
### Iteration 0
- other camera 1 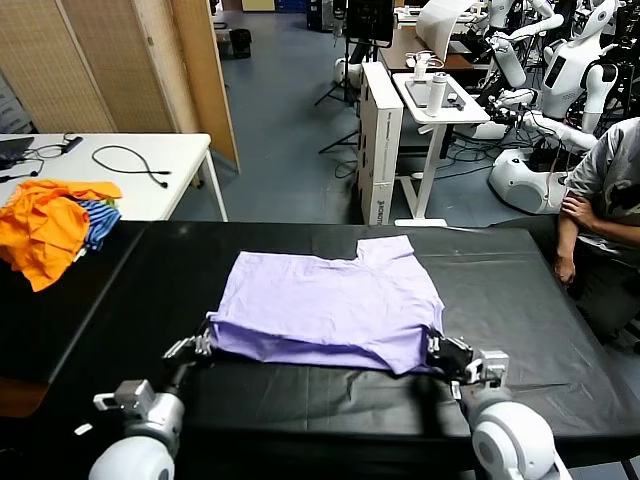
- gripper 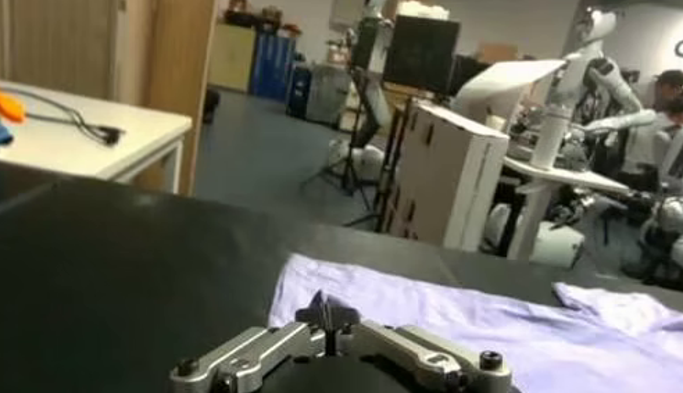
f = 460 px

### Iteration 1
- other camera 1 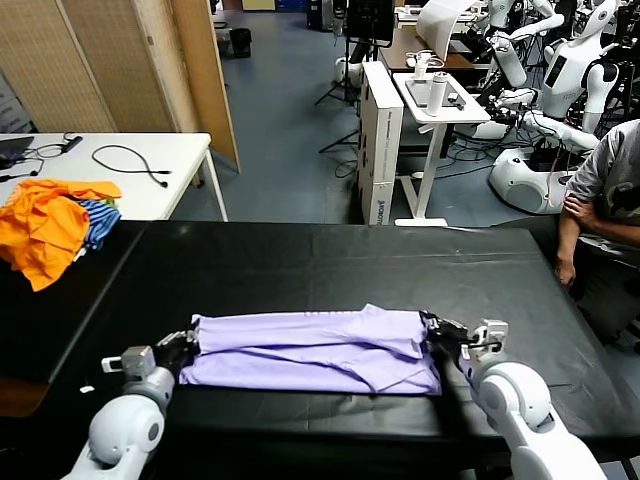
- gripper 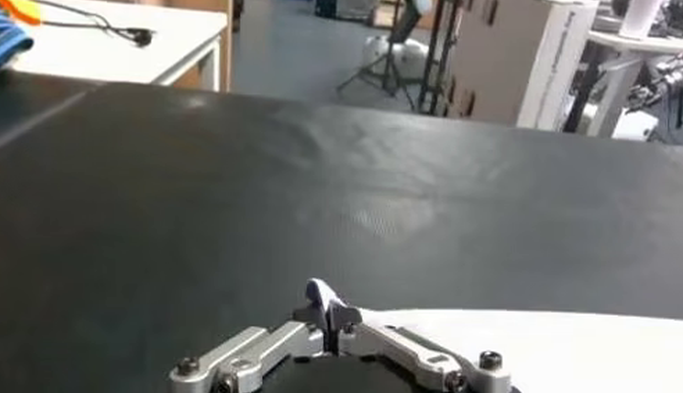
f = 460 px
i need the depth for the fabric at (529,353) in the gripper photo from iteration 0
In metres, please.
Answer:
0.42 meters.
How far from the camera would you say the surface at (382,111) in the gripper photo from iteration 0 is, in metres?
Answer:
Maybe 3.78 meters.
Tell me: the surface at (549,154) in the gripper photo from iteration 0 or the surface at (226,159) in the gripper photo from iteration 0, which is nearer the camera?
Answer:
the surface at (549,154) in the gripper photo from iteration 0
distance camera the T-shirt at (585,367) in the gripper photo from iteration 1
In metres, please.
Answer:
It's 0.23 meters away.
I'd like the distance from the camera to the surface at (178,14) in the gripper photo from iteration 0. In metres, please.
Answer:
Looks like 2.03 meters.
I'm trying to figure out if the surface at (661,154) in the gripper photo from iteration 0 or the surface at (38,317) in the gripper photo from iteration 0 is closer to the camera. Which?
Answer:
the surface at (38,317) in the gripper photo from iteration 0
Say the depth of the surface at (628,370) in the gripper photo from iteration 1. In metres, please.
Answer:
Close to 0.23 meters.
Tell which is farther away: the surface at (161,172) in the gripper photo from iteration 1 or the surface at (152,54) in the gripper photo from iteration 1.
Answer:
That would be the surface at (152,54) in the gripper photo from iteration 1.
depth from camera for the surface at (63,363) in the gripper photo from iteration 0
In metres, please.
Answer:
Close to 0.29 meters.
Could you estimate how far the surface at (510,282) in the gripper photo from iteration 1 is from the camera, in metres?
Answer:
That's 0.29 meters.
